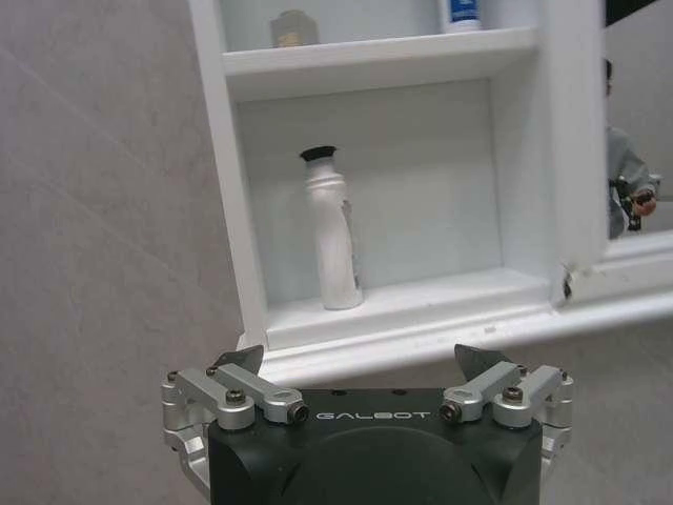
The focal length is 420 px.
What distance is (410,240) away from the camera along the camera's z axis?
1.561 feet

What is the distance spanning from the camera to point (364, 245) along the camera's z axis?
1.549 ft

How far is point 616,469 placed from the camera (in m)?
0.545

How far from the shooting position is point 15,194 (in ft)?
1.400

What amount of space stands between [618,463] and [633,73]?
48.3 centimetres

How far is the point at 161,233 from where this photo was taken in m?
0.444

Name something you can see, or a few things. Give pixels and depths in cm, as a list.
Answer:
- white bottle [333, 233]: 39.2 cm

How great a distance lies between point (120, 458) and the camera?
0.471 metres

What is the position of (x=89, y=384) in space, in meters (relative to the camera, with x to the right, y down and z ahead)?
(-0.276, 0.140, 0.457)

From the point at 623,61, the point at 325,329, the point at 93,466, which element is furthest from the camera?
the point at 93,466

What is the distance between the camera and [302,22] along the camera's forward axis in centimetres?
38.6

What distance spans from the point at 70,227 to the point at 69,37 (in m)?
0.192

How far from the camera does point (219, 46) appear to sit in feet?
1.064

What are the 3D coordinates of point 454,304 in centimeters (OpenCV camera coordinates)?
(11.0, 4.4, 39.2)

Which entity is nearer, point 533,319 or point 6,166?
point 533,319

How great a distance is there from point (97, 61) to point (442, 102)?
1.199ft

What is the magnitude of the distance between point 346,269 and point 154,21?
31.9 cm

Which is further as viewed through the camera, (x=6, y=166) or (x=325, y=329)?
(x=6, y=166)
